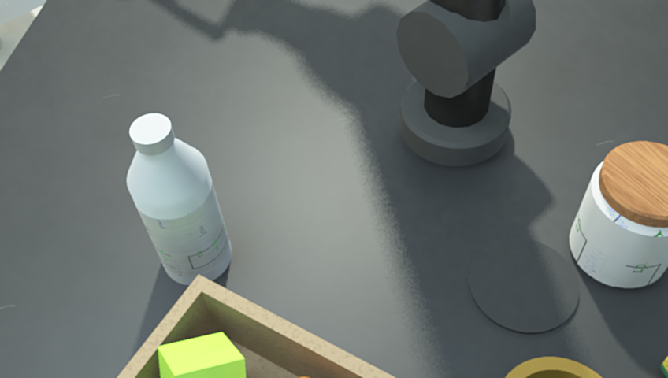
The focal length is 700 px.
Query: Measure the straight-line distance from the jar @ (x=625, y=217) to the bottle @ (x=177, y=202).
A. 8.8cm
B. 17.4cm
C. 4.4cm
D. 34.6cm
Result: D
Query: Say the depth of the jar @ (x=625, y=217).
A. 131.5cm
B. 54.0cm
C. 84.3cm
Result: B
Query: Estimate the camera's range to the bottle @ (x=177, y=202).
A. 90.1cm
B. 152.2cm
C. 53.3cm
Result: C
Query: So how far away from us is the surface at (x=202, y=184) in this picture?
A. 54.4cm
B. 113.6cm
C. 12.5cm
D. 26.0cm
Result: A
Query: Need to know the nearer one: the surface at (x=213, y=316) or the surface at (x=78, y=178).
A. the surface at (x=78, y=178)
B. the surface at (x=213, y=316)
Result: B
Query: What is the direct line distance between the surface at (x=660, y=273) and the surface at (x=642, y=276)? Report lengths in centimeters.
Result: 2.3cm
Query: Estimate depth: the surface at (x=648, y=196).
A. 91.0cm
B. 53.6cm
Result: B
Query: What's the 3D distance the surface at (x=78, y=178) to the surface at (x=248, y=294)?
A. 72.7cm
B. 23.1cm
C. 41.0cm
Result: B
